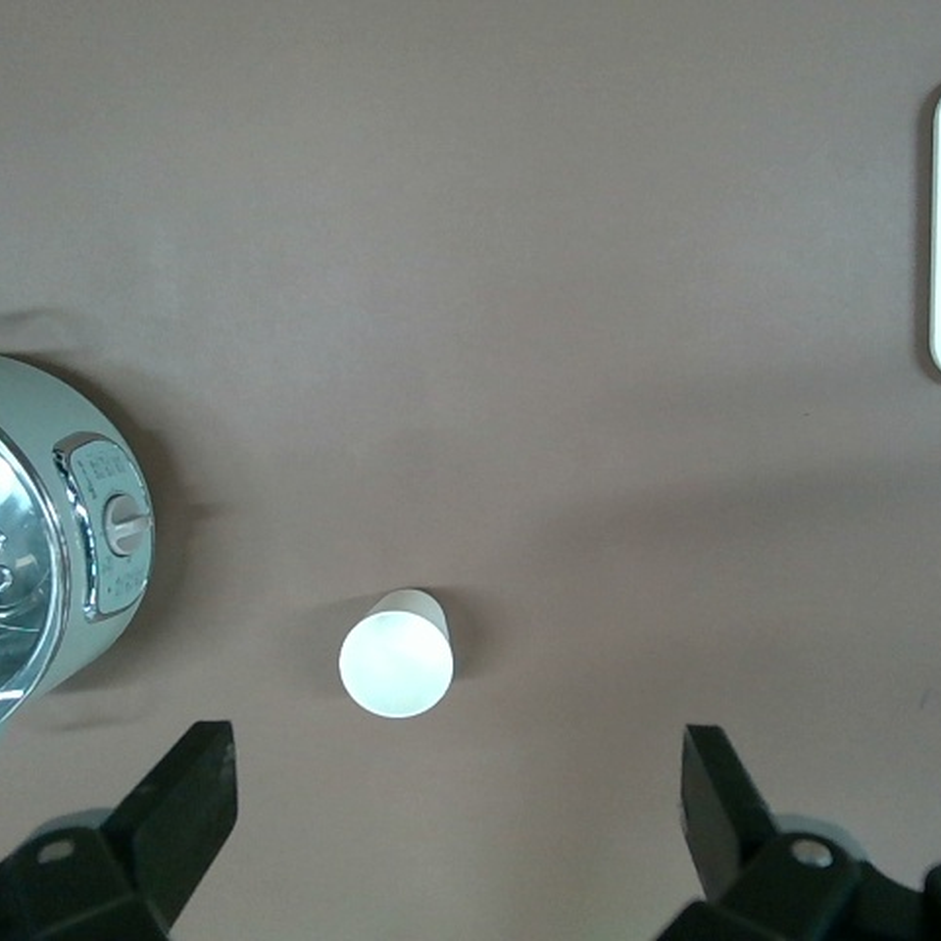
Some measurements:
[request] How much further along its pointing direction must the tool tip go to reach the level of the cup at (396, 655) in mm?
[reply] 342 millimeters.
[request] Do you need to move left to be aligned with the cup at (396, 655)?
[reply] Yep.
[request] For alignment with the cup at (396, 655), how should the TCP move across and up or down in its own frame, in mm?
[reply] Left 64 millimeters / down 87 millimeters.
